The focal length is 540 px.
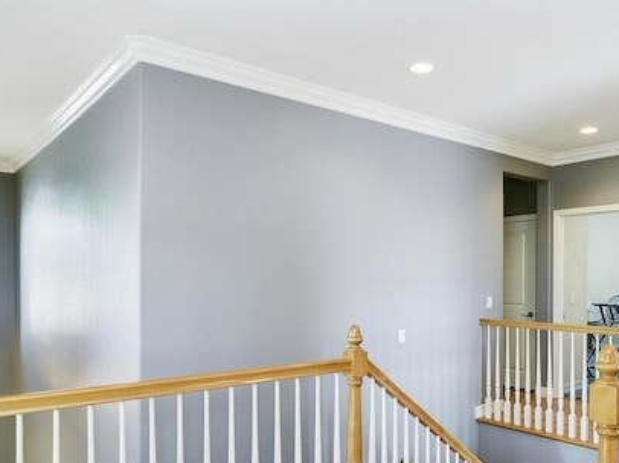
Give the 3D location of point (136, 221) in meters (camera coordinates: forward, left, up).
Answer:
(3.22, 0.99, 0.05)

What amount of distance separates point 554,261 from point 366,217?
2.76 meters

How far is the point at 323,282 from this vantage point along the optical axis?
3912 millimetres

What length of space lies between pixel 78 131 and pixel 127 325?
5.92ft

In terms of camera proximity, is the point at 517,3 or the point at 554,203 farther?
the point at 554,203

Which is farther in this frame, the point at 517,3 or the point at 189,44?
the point at 189,44

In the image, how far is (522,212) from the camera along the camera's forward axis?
657 cm

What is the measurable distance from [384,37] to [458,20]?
42cm

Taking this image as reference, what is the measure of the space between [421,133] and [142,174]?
96.9 inches

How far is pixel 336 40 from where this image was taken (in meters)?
3.18

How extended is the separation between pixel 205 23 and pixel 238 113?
2.25ft

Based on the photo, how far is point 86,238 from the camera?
158 inches

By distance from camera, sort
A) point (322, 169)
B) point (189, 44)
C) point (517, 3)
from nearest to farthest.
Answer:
1. point (517, 3)
2. point (189, 44)
3. point (322, 169)

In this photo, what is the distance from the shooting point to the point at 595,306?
687cm

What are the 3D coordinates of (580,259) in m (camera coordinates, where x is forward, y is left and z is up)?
(5.95, -3.11, -0.32)

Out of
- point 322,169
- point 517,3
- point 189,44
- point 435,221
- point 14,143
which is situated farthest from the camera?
point 14,143

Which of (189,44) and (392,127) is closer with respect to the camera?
(189,44)

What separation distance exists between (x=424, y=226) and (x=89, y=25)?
2.85m

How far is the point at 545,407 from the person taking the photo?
4.84 metres

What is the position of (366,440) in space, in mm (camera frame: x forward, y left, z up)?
(3863, -426, -1557)

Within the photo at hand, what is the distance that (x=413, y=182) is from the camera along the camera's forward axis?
4.58 metres

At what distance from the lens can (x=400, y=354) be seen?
4.33 metres

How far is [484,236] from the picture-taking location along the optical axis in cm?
513
